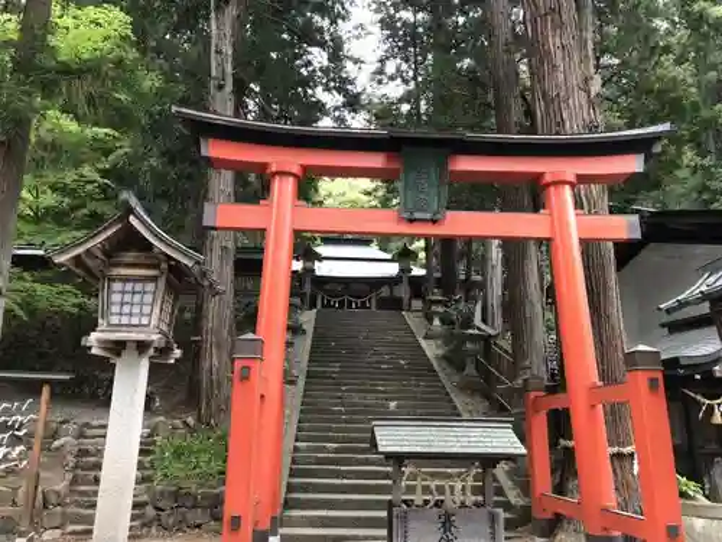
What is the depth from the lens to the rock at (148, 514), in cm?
818.8
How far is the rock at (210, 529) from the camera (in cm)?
823.4
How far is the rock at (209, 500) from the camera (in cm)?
838.3
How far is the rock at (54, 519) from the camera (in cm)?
786.7
